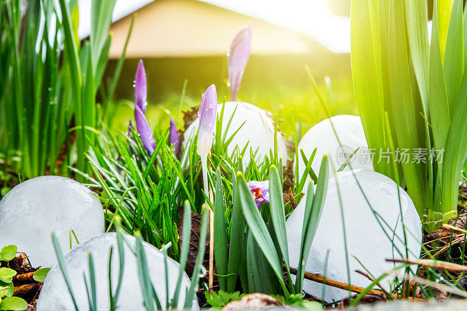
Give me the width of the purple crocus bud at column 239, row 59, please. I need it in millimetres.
13 millimetres
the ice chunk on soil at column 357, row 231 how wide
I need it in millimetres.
63 millimetres
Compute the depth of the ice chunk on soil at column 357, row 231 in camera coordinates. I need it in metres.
0.245 metres
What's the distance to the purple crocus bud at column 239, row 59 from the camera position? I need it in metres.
0.365 metres
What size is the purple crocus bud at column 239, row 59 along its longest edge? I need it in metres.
0.051 metres
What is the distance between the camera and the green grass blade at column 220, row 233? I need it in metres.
0.247 metres
